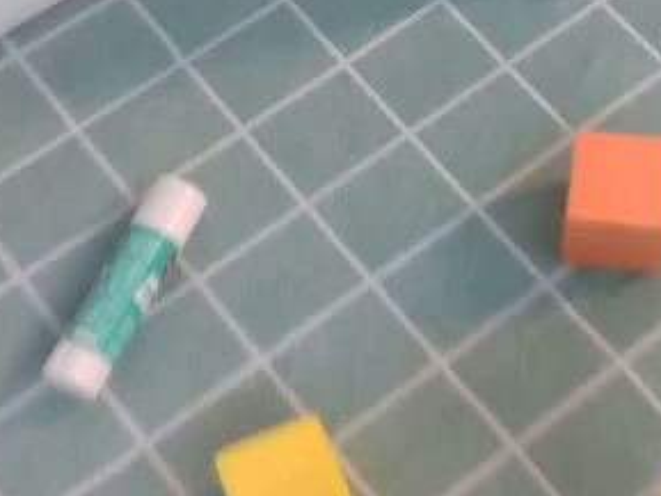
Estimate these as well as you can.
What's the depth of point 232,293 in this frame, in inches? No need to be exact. 20 inches
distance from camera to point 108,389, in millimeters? 488 millimeters
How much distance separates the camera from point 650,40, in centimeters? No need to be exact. 53 centimeters
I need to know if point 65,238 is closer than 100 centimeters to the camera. yes
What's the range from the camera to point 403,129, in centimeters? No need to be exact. 52 centimeters
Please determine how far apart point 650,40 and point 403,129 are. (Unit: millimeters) 104 millimeters
